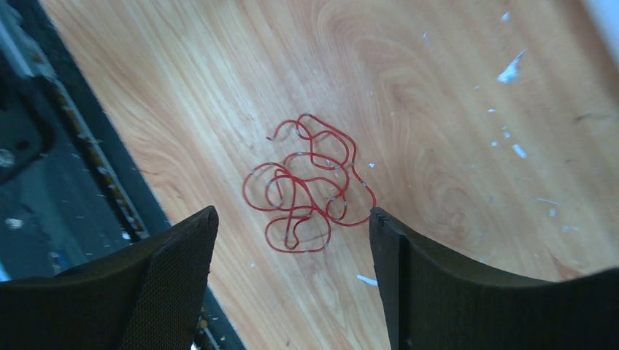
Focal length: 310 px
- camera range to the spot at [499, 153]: 6.7 in
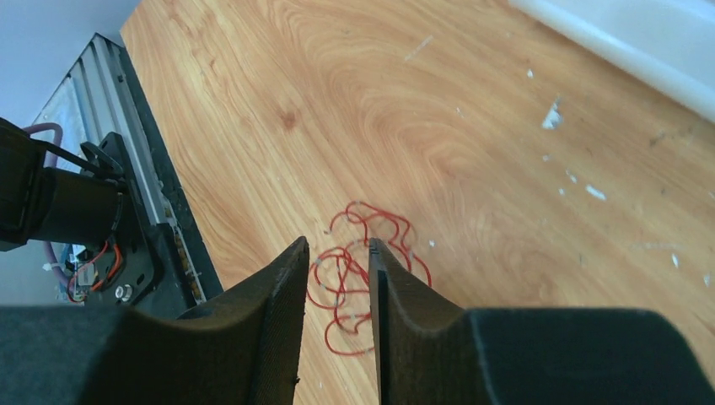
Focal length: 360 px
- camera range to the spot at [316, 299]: 8.7 in
